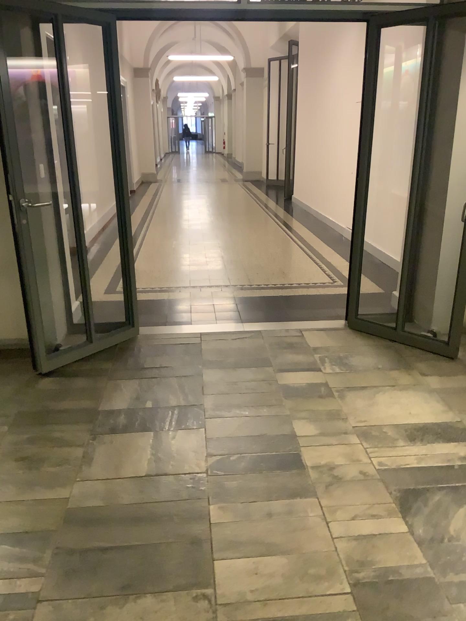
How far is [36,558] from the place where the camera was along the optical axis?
187 cm

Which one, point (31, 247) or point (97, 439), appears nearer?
point (97, 439)

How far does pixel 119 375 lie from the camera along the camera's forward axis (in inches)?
126

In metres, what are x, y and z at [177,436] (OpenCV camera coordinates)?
(-0.28, 0.67, 2.59)

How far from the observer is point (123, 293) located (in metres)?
3.64

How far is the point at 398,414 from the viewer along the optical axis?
276 cm

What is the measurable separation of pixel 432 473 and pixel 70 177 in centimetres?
294

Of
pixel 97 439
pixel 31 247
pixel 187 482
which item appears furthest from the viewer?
pixel 31 247

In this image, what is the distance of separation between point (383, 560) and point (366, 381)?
4.60 feet

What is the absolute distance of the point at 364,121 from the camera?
3490mm

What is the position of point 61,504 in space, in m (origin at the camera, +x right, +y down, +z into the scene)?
(-0.71, 0.83, 2.13)

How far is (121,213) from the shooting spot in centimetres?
356

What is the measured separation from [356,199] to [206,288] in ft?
5.63

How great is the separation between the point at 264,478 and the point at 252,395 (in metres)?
0.73

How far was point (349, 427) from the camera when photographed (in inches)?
105

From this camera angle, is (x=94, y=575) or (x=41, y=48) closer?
(x=94, y=575)

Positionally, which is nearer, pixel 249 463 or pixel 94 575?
pixel 94 575

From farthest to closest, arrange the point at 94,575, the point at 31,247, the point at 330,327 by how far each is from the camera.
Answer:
1. the point at 330,327
2. the point at 31,247
3. the point at 94,575

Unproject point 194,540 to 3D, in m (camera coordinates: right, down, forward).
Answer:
(-0.14, 0.89, 1.93)

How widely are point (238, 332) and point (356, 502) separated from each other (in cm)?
189

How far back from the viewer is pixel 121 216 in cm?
356

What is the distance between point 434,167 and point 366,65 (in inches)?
33.2

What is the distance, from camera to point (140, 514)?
207 centimetres
